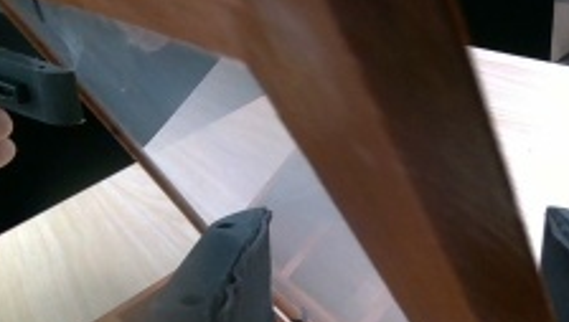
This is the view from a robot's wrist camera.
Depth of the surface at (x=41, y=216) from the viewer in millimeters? It's roughly 571 mm from the lens.
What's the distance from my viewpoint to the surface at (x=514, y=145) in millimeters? Approximately 418 mm.
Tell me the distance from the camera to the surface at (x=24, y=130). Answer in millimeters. 907 mm.
